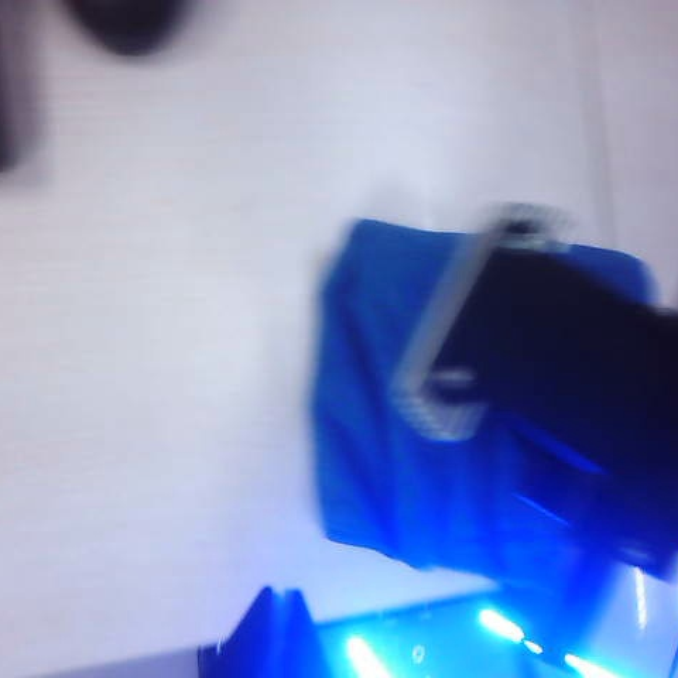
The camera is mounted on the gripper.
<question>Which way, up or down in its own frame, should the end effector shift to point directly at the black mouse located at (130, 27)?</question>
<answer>up</answer>
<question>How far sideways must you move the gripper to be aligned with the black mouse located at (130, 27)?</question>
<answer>8.0 centimeters to the left</answer>
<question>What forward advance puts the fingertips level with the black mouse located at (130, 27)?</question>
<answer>22.9 centimeters</answer>
